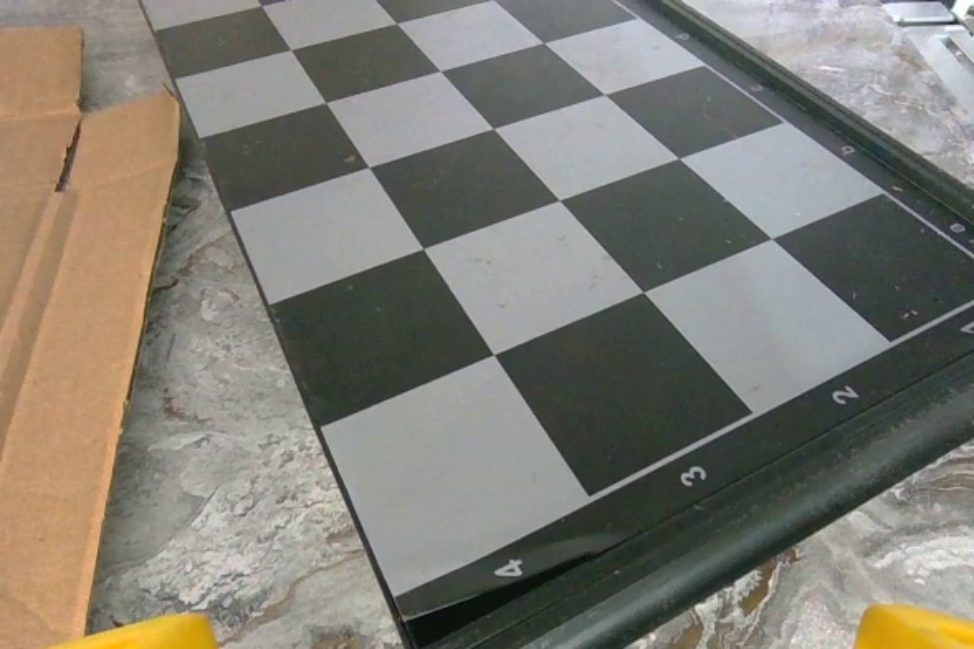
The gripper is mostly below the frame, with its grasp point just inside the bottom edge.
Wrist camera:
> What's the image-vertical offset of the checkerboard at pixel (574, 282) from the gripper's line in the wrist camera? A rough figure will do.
Relative to where the jaws point in the wrist view, the checkerboard is 3 cm up.
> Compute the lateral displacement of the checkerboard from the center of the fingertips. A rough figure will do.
The off-center distance of the checkerboard from the gripper centerline is 1 cm right.
